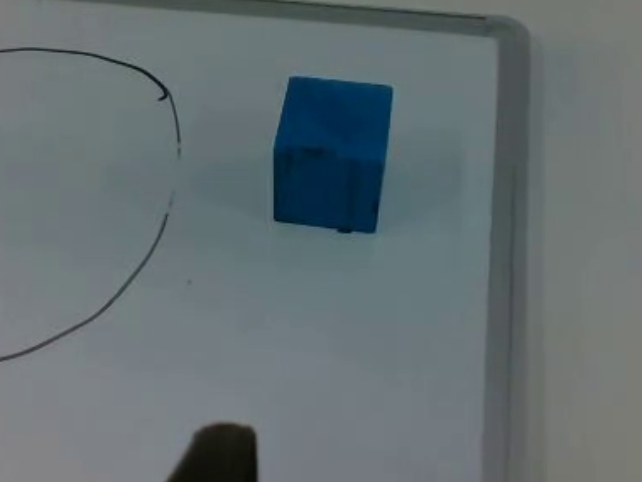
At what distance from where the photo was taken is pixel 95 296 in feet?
1.524

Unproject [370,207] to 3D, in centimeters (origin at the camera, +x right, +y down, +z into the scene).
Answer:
(2.3, -1.6, 47.4)

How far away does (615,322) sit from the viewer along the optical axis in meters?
0.462

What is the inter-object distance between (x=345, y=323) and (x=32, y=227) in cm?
15.9

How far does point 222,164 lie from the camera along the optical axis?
518 mm

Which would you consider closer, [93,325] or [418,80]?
[93,325]

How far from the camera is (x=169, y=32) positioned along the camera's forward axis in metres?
0.583

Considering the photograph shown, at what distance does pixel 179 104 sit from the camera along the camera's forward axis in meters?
0.545

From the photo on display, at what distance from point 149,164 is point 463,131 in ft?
0.533

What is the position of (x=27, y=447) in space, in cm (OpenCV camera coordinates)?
(-11.8, 8.3, 41.7)

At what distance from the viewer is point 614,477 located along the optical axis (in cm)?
41.4

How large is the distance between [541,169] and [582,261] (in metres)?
0.060

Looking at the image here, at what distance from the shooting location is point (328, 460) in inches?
16.26

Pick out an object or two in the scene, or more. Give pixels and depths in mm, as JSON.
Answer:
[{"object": "blue cube", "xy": [335, 154], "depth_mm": 452}]

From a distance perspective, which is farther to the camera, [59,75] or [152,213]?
[59,75]

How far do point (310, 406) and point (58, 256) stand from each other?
0.143 m

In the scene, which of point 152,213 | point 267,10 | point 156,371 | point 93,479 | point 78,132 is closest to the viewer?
point 93,479

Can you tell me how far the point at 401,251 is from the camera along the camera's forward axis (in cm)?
48.2
